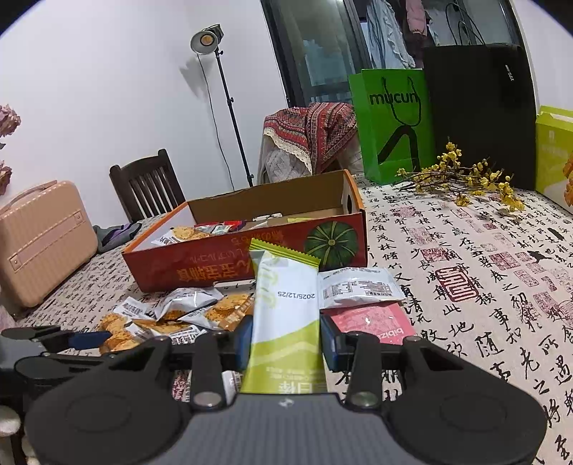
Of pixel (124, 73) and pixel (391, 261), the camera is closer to pixel (391, 261).
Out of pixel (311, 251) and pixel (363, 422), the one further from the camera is pixel (311, 251).
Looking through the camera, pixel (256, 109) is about 165.9 cm away.
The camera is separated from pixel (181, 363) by 8.5 cm.
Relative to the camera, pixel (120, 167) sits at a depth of 91.0 cm.
